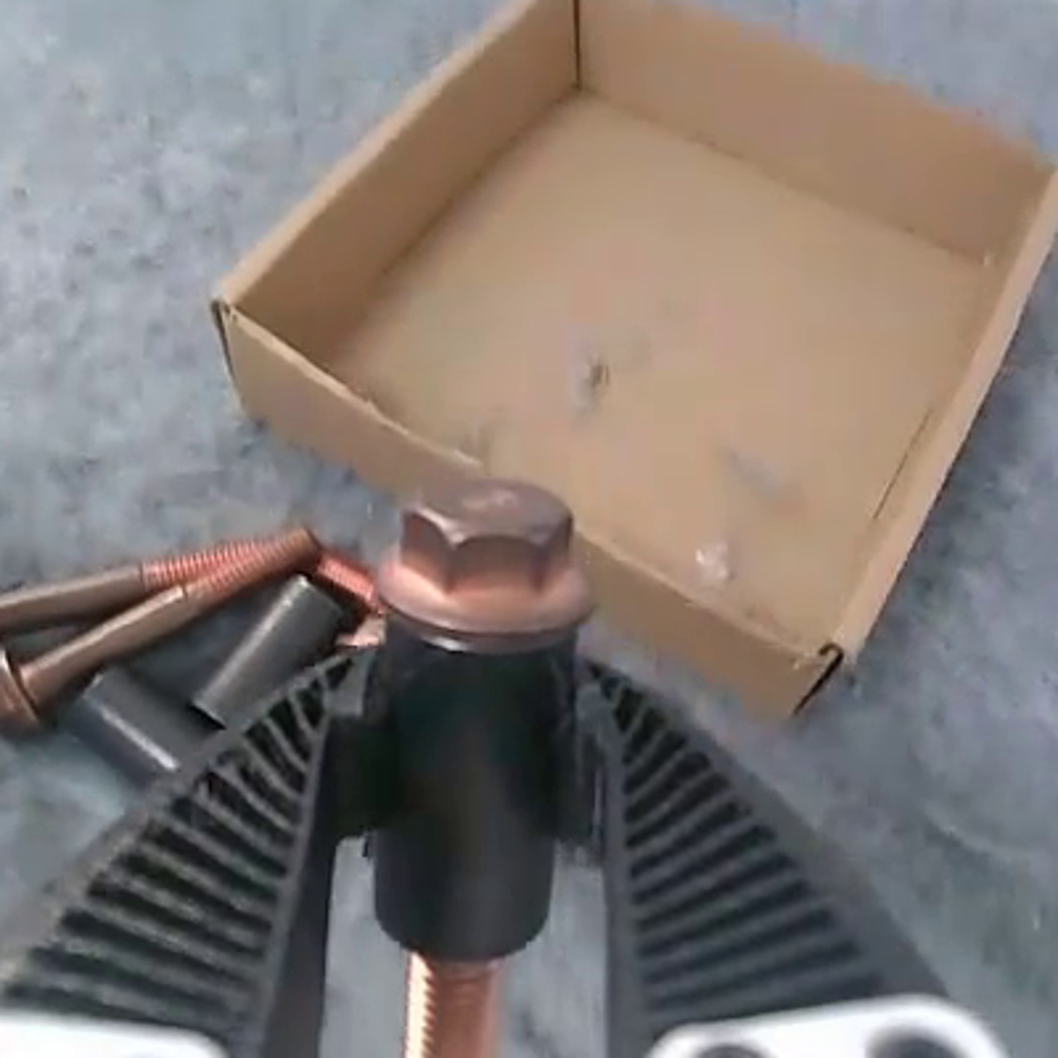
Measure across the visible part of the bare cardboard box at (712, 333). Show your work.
Real span ≈ 15.7 cm
Opposite edges: (359, 149), (950, 457)
Span in pixels = √((950 − 359)² + (457 − 149)²) = 666 px
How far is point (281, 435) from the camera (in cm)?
29.4
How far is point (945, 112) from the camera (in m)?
0.321
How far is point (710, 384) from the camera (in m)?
0.314
